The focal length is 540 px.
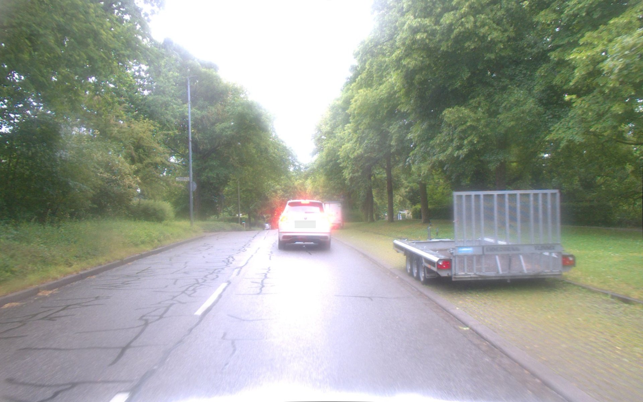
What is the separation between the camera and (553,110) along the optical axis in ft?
63.0

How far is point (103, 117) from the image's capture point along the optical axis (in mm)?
27377

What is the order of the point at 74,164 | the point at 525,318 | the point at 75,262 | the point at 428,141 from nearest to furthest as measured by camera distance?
the point at 525,318, the point at 75,262, the point at 74,164, the point at 428,141

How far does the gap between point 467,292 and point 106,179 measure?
16933 mm

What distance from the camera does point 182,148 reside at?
53.1m

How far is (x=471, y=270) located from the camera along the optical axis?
29.6ft

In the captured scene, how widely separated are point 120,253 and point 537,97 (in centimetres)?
1497

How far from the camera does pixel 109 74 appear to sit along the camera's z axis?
1517cm

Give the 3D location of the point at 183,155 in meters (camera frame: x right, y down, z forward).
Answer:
(-12.46, -3.50, 46.80)

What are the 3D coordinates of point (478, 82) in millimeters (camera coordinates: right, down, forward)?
(5658, -4078, 20137)

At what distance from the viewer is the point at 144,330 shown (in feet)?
22.0

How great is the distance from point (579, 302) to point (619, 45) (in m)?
3.64

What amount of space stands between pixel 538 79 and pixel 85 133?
1966 cm

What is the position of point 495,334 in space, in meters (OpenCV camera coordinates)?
(1.96, 1.51, 6.26)

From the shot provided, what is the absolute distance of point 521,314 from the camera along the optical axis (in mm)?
7207

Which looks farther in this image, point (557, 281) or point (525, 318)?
point (557, 281)

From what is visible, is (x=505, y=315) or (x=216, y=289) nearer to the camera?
(x=505, y=315)

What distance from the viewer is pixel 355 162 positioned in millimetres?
29917

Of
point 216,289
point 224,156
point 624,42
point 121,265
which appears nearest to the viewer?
point 624,42

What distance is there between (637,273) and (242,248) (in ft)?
43.5

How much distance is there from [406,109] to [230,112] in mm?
24411

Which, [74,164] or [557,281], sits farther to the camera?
[74,164]

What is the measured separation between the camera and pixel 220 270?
41.2 feet
